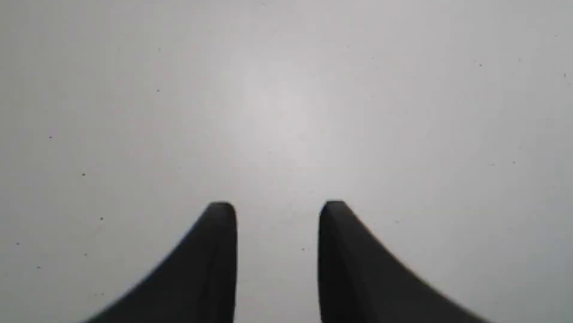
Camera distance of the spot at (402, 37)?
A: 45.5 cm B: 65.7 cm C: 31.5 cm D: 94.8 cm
C: 31.5 cm
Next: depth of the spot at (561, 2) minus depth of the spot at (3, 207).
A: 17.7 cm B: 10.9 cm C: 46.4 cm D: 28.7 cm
B: 10.9 cm
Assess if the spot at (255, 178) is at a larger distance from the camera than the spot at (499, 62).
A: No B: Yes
A: No
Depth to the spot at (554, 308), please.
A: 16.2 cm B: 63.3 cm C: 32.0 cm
C: 32.0 cm
